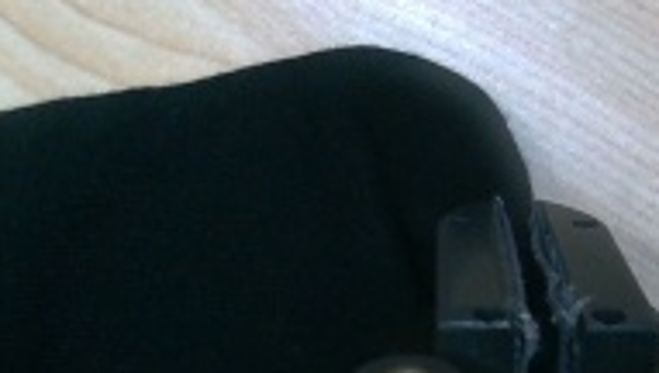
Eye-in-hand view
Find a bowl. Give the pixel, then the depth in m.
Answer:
The camera can't see the bowl from here.
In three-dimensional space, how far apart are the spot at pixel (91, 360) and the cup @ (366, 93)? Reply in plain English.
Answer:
The camera can't see the cup from here.
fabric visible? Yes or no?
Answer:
Yes.
